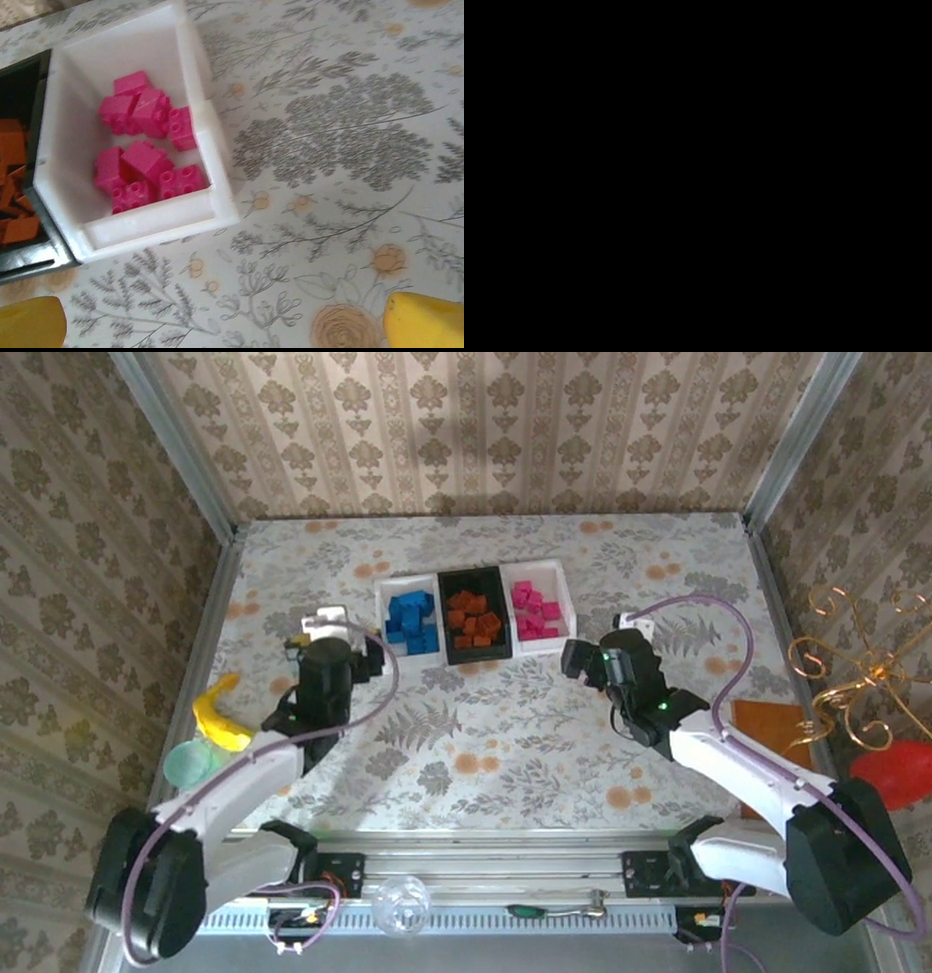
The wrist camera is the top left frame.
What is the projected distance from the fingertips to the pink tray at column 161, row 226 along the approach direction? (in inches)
4.5

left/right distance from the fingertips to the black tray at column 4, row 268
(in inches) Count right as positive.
-6.4

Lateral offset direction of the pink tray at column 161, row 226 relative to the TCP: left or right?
left

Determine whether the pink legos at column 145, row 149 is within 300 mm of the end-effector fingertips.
Yes

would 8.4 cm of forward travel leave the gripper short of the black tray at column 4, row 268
Yes

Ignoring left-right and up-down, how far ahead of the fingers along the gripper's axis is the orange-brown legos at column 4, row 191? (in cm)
18.6

